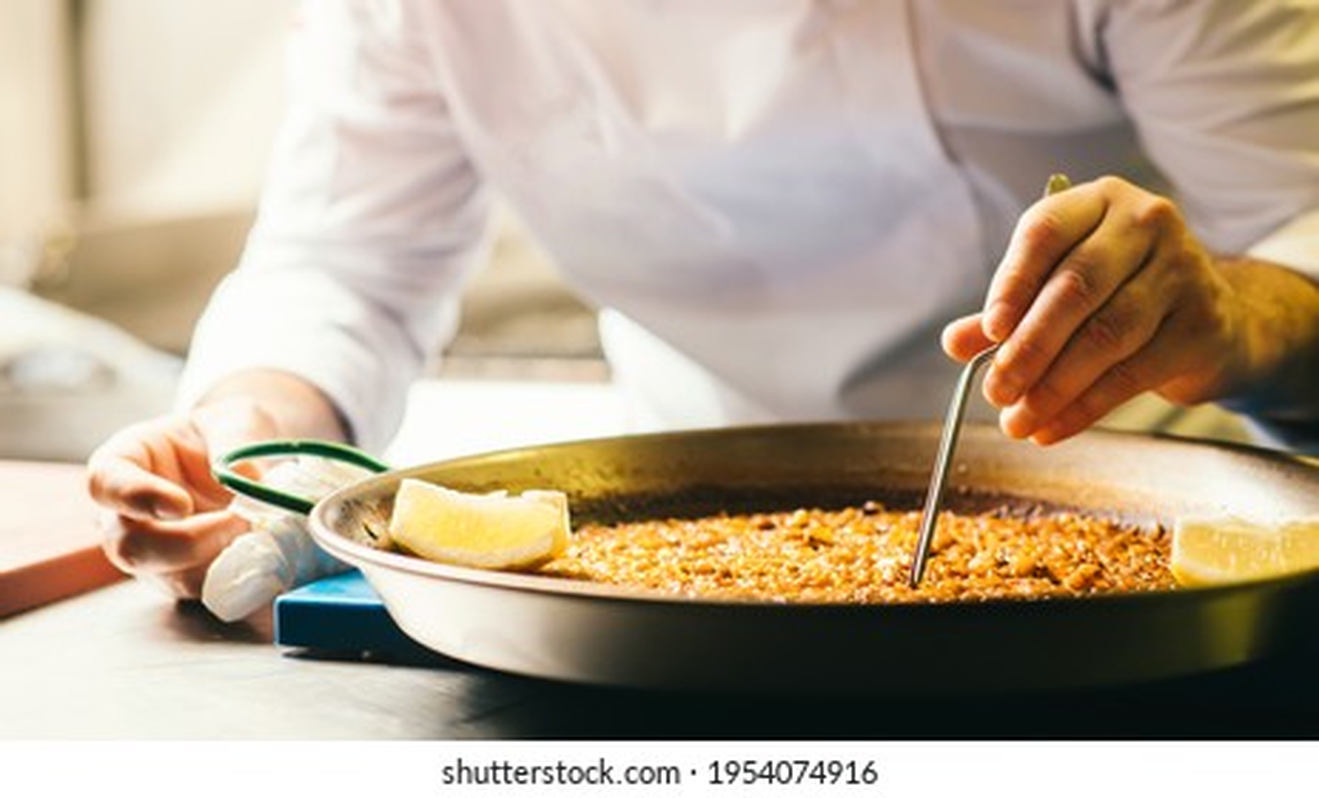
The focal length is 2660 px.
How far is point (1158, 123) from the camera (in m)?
1.477
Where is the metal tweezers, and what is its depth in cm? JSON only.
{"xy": [952, 434], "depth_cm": 114.7}
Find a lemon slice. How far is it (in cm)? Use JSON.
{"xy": [480, 525], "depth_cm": 113.5}
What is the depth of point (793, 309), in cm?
156.9
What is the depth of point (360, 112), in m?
1.643
